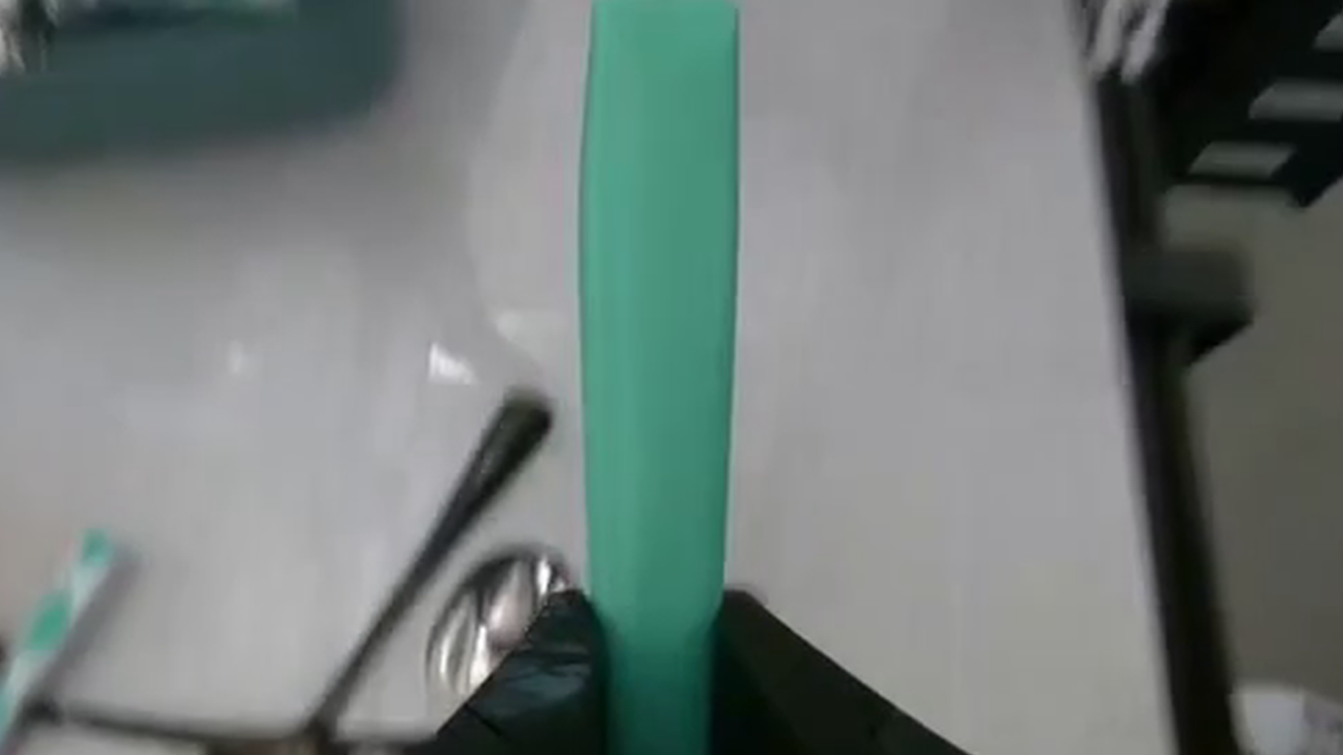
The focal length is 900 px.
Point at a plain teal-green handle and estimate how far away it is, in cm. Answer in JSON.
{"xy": [661, 98], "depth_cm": 9.1}
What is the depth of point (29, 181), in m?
0.32
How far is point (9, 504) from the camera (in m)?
0.27
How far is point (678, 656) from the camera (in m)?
0.09
